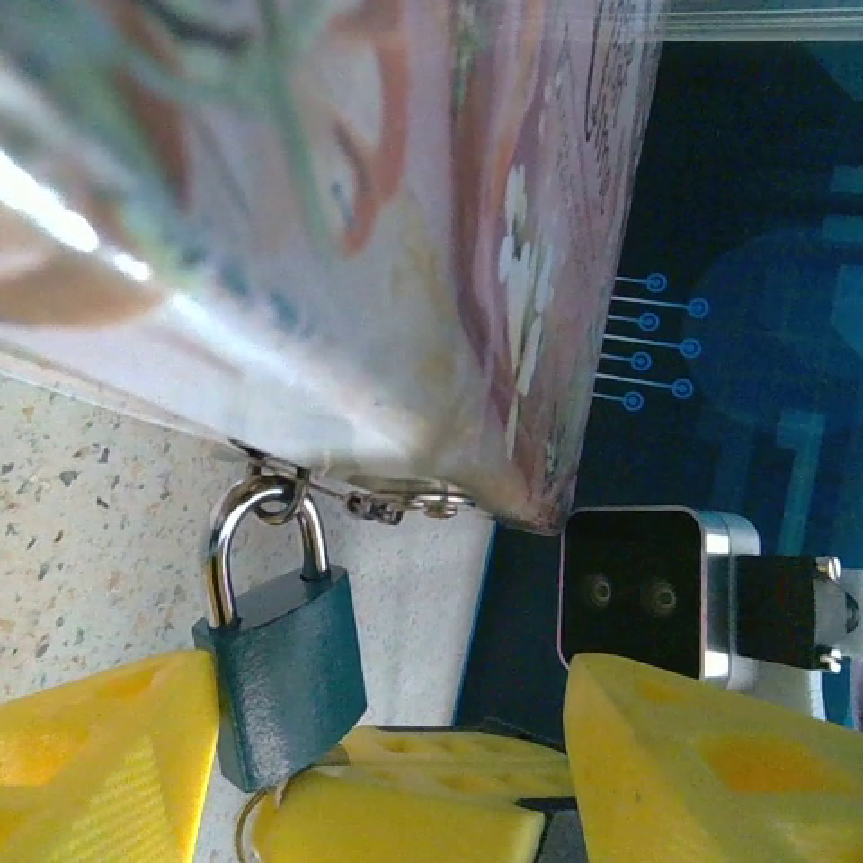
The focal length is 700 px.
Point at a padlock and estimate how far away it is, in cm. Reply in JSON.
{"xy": [283, 639], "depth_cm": 9.9}
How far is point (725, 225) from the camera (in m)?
0.62
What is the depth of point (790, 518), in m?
0.58
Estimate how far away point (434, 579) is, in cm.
43.1
